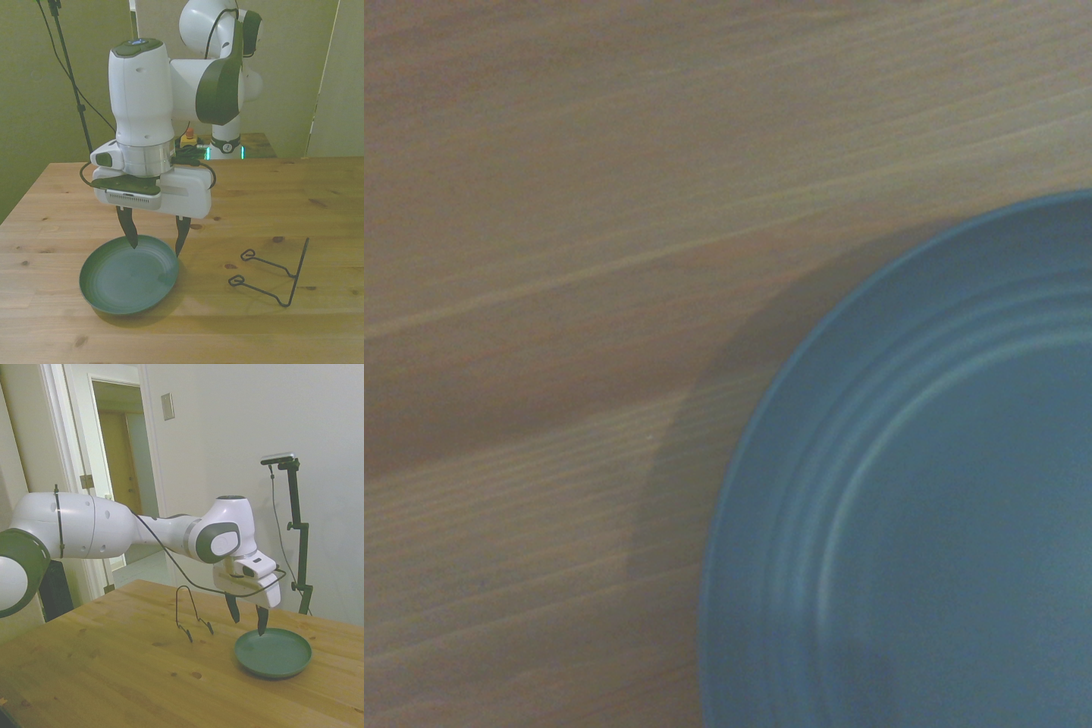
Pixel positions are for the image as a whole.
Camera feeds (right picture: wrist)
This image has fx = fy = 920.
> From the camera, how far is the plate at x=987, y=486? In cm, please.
21.5 cm
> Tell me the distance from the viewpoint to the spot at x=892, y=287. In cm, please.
20.4 cm
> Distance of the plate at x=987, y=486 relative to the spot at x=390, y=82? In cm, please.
18.3 cm
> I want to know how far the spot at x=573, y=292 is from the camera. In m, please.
0.234 m
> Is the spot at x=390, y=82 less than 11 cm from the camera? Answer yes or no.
no
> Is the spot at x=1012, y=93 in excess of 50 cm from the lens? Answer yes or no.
no
